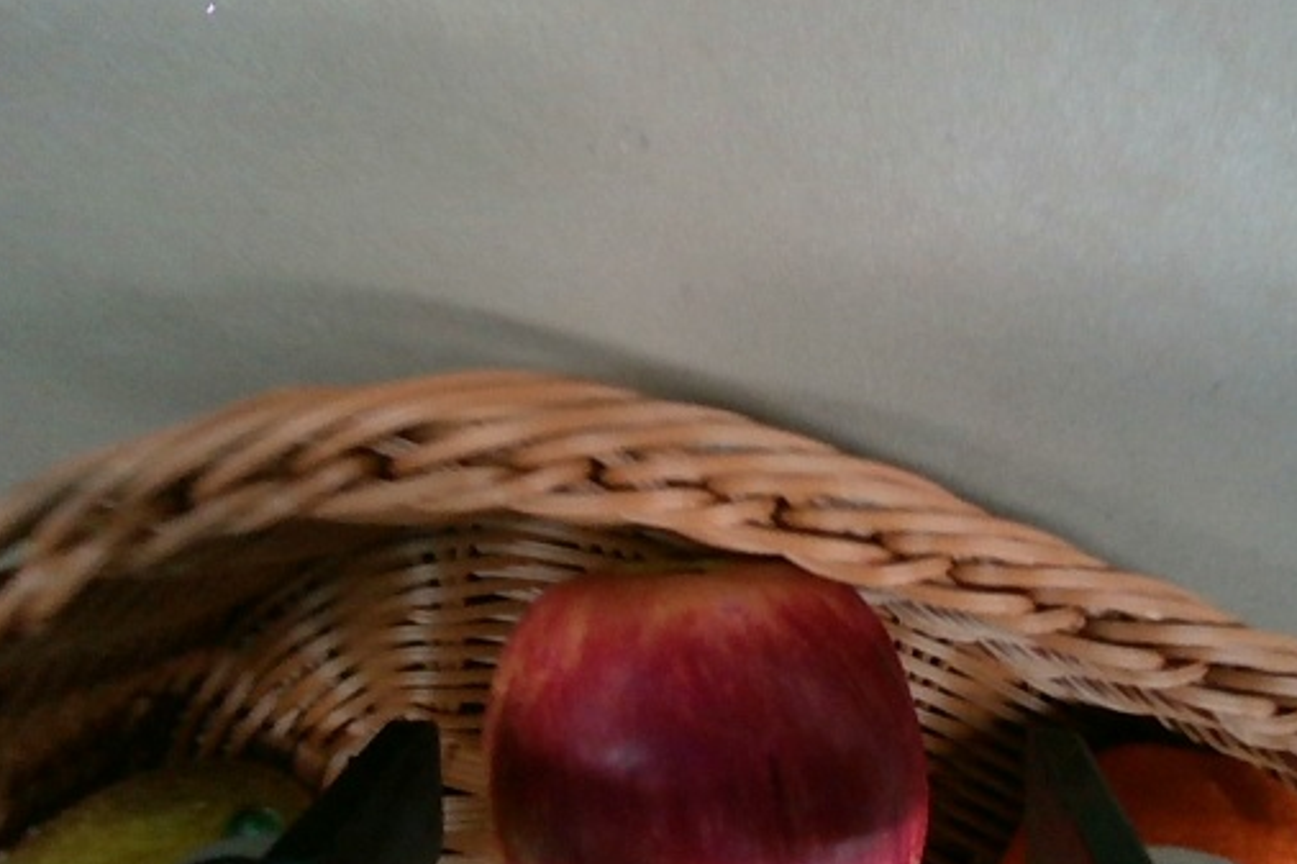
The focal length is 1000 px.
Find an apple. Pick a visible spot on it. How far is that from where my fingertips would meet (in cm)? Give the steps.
Where the fingertips would meet: pixel (735, 786), depth ≈ 16.4 cm
Apple: pixel (706, 757), depth ≈ 13.4 cm
Ahead = object depth - fingertip depth = 13.4 - 16.4 = -3.0 cm
Right of the fingertips ≈ -0.2 cm
Down from the fingertips ≈ -1.5 cm
Total distance = √(ahead² + right² + down²) = √((-3.0)² + (-0.2)² + (-1.5)²) = 3.4 cm
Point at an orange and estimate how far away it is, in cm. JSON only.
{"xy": [1185, 798], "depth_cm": 18.5}
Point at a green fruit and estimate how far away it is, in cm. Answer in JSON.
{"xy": [132, 834], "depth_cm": 15.5}
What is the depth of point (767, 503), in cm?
14.2
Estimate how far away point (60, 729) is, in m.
0.165
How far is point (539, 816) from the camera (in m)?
0.138
